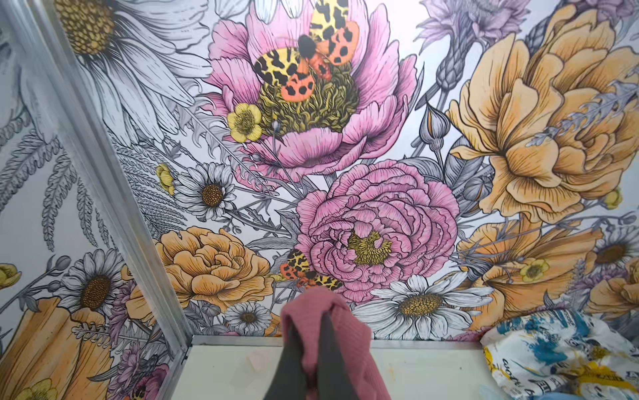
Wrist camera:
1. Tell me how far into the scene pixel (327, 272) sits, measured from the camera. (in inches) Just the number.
20.7
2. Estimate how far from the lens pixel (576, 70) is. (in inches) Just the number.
12.7
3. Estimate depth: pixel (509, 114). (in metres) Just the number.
0.354
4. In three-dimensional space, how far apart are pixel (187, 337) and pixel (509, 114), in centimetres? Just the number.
87.5
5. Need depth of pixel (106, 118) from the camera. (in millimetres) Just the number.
373
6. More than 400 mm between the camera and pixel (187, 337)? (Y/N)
Y
